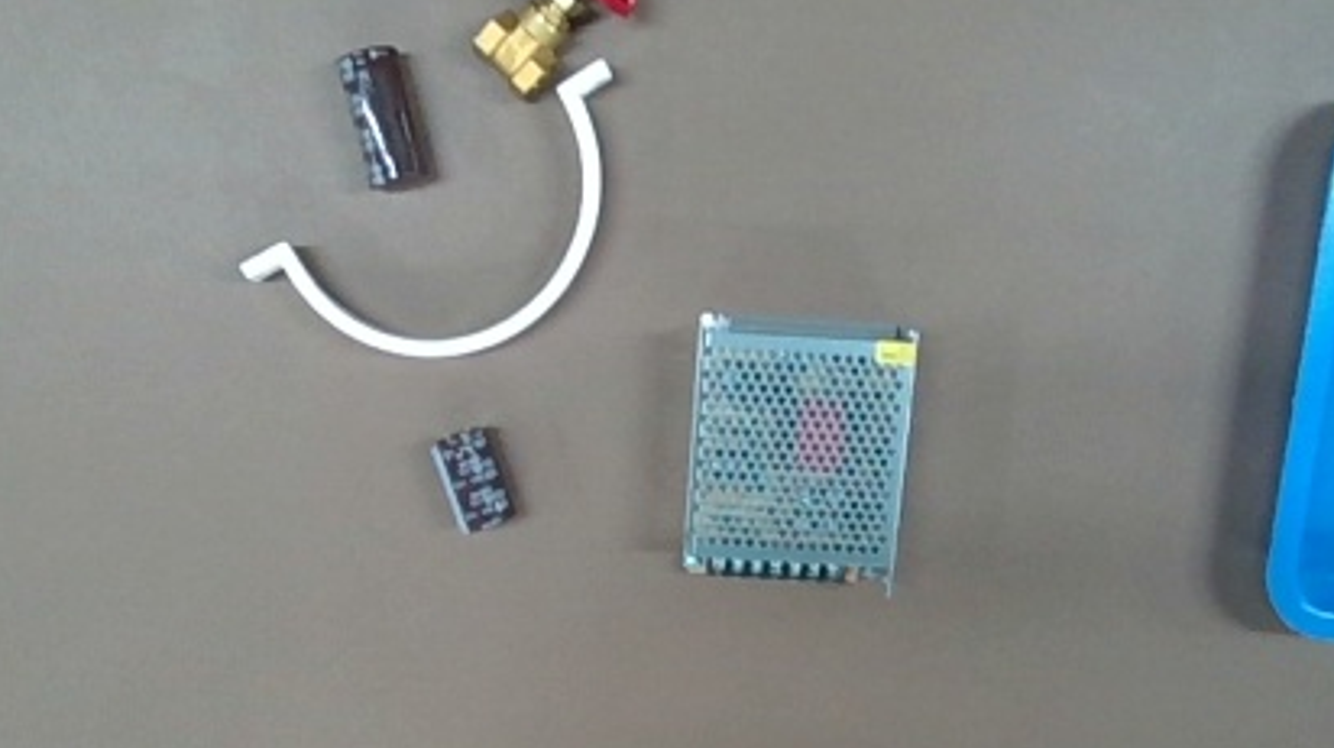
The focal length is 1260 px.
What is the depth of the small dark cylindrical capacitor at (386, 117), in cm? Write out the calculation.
Physical size: about 6.2 cm
Edge pixels: (369, 50), (403, 185)
Apparent size = sqrt((403 - 369)^2 + (185 - 50)^2) = 139 px
Distance = focal length * physical size / apparent size = 1260 * 6.2 / 139 = 56.2 cm
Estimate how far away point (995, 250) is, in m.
0.613
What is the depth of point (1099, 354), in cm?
62.3
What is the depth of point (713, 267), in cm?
61.7
